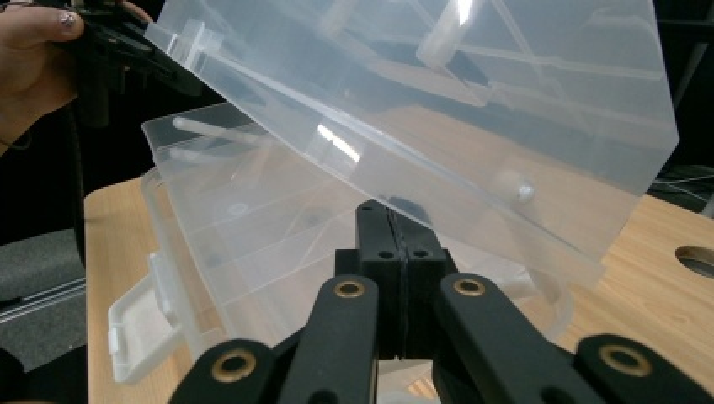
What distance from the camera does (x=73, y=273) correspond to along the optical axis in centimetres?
130.5

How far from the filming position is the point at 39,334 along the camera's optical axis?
1.12 m

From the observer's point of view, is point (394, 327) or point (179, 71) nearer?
point (394, 327)

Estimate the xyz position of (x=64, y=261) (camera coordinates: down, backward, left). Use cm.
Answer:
(21.4, -129.9, 104.2)

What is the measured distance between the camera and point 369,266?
7.9 cm

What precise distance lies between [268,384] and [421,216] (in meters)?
0.06

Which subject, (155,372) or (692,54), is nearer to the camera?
(155,372)

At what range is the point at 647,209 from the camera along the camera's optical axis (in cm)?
42.6

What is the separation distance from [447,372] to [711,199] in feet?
6.04

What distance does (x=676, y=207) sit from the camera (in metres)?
0.43

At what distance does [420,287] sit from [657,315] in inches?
13.21

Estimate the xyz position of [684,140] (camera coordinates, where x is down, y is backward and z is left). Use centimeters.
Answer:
(-29.0, -171.1, -154.5)

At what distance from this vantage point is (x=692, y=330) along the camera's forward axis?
28.9cm

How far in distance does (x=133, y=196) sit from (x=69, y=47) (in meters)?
0.25

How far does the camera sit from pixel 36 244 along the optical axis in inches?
50.14

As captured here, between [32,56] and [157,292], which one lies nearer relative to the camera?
[157,292]

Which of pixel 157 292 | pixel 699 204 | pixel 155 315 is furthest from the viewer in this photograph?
pixel 699 204

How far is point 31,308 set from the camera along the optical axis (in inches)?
47.44

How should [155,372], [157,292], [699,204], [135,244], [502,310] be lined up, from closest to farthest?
1. [502,310]
2. [157,292]
3. [155,372]
4. [135,244]
5. [699,204]

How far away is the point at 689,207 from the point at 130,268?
6.283 feet

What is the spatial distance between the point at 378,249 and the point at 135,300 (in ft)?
0.79

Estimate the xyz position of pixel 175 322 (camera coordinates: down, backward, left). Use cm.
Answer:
(6.8, -20.6, 10.2)

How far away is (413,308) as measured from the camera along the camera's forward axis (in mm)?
79
